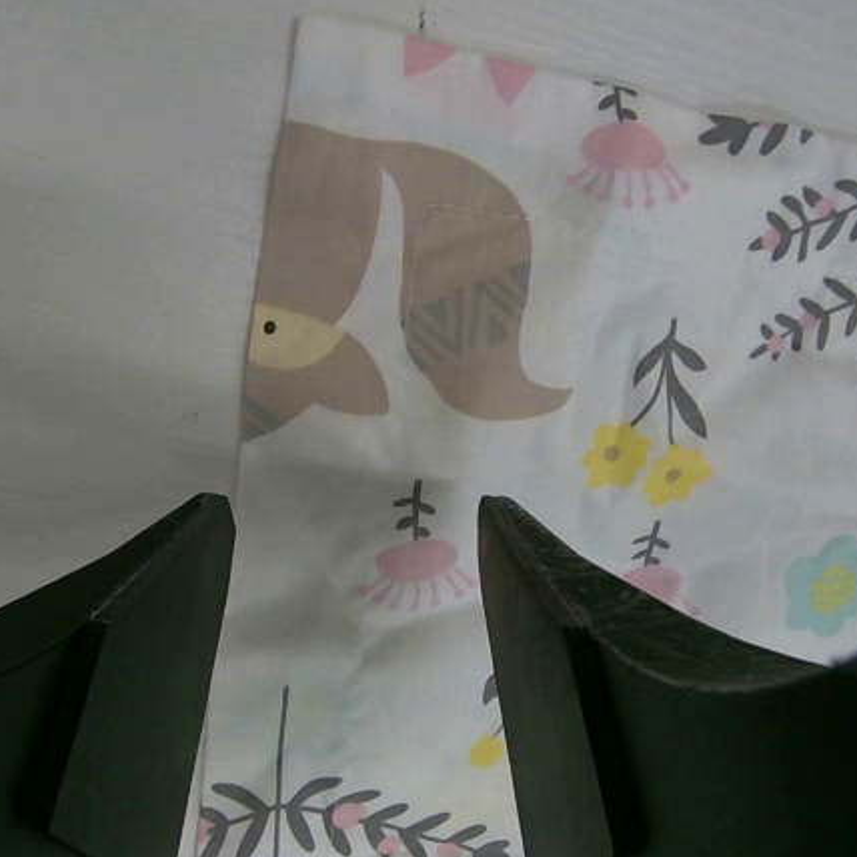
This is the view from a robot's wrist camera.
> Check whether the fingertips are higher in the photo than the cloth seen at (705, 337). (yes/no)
no
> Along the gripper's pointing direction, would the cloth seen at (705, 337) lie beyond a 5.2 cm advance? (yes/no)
no
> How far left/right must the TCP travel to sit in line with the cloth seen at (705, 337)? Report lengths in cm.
8 cm to the right
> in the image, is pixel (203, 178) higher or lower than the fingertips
higher
